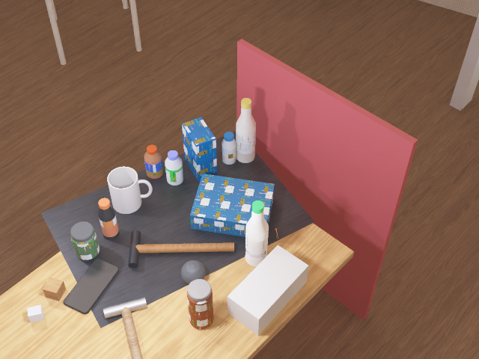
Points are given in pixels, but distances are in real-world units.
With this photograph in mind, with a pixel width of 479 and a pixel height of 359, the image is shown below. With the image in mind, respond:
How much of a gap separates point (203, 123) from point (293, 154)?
0.33 meters

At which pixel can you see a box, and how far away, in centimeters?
[199, 148], 196.1 centimeters

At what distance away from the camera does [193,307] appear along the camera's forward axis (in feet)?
5.43

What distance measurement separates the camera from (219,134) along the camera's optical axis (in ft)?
9.98

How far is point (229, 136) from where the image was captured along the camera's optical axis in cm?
204.2

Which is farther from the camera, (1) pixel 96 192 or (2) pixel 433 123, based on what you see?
(2) pixel 433 123

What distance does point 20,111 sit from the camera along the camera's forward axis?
3141 millimetres

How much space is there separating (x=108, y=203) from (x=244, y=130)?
460 mm

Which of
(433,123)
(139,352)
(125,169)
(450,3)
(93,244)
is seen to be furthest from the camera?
(450,3)

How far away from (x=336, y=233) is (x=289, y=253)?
486 millimetres

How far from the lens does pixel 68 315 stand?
1.76 metres

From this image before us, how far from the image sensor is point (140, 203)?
1.99 metres

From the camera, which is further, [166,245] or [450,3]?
[450,3]

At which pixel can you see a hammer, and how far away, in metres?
(171, 248), 1.874 metres

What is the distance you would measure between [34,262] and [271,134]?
1080mm

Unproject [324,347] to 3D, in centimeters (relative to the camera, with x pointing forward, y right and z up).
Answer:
(236.1, 29.5, -58.4)

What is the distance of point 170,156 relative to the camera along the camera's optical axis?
6.496ft

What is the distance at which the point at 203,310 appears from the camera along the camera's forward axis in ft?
5.45

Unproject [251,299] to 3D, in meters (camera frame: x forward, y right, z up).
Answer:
(1.699, 0.029, -0.301)
